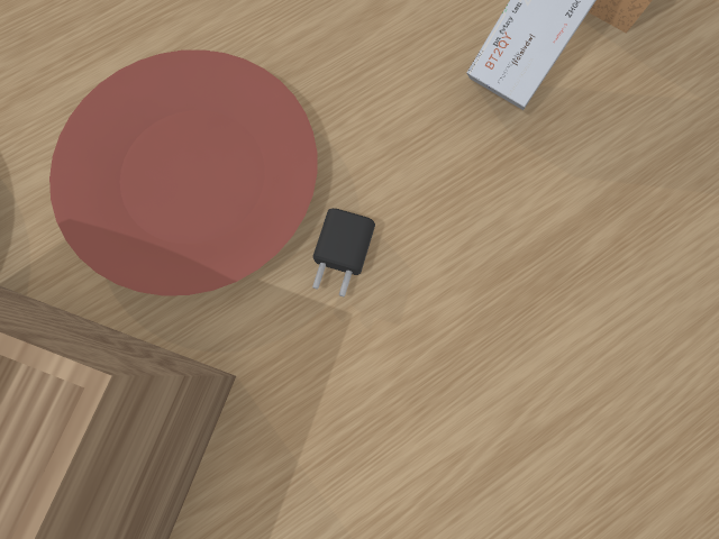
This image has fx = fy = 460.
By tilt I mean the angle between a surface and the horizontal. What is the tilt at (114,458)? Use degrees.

90

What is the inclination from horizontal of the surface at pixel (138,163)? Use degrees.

0

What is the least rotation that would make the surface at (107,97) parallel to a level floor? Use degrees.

24

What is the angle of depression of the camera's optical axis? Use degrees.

77

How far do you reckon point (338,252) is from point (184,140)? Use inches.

6

